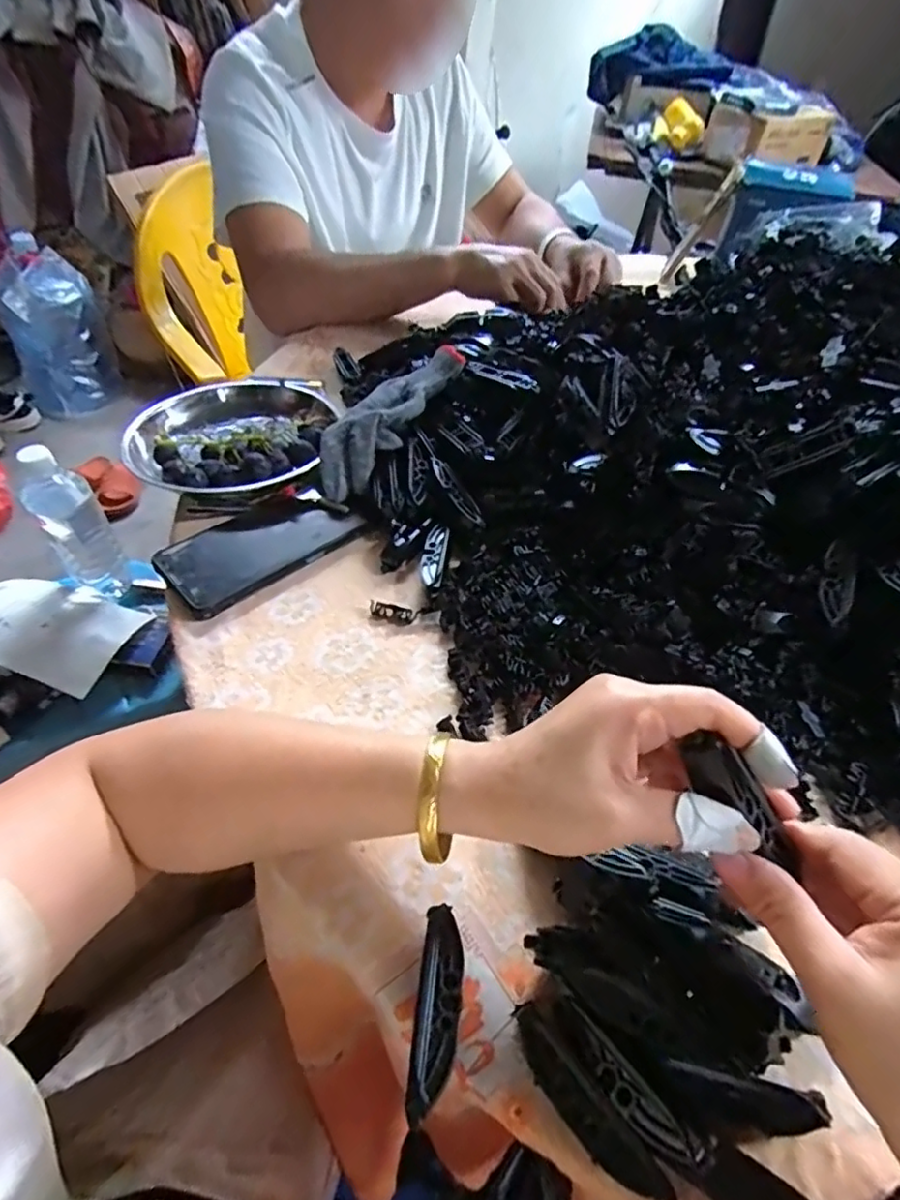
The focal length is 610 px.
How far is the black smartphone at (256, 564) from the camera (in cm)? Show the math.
Opposite edges: (183, 606), (354, 512)
True size across the view ~ 14.9 cm
Apparent size = sqrt((354 - 183)**2 + (606 - 512)**2) = 195 px
Distance = focal length * true size / apparent size = 610 * 14.9 / 195 = 46.6 cm
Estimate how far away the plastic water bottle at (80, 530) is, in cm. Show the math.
Opposite edges: (24, 447), (121, 595)
True size across the view ~ 20.8 cm
Apparent size = sqrt((121 - 24)**2 + (595 - 447)**2) = 177 px
Distance = focal length * true size / apparent size = 610 * 20.8 / 177 = 71.7 cm
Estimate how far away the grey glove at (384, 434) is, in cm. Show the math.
Opposite edges: (449, 345), (325, 497)
True size across the view ~ 16.6 cm
Apparent size = sqrt((449 - 325)**2 + (497 - 345)**2) = 196 px
Distance = focal length * true size / apparent size = 610 * 16.6 / 196 = 51.7 cm
